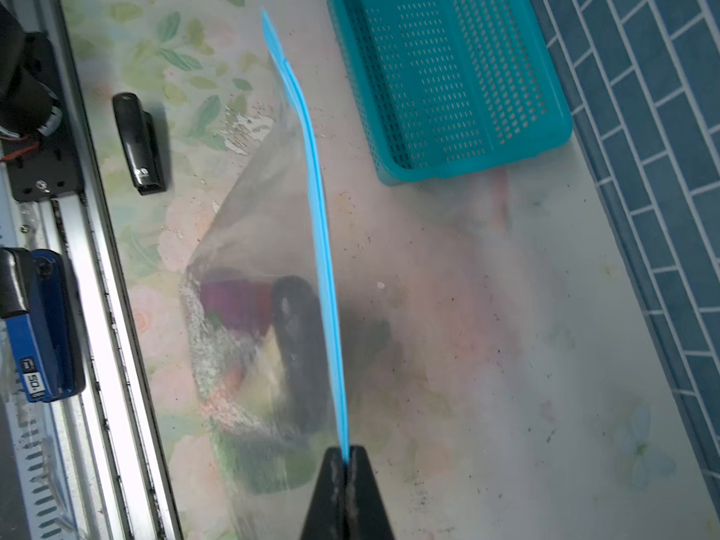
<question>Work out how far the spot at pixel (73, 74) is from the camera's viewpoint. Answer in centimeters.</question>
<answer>40 centimeters</answer>
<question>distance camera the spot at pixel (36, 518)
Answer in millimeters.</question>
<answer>322 millimeters</answer>
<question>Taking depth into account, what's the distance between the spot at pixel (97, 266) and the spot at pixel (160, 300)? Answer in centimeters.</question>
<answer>8 centimeters</answer>
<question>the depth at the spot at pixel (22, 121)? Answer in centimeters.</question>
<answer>34 centimeters</answer>
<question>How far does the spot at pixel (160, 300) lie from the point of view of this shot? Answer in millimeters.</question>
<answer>384 millimeters</answer>
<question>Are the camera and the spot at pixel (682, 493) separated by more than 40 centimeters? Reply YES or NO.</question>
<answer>YES</answer>
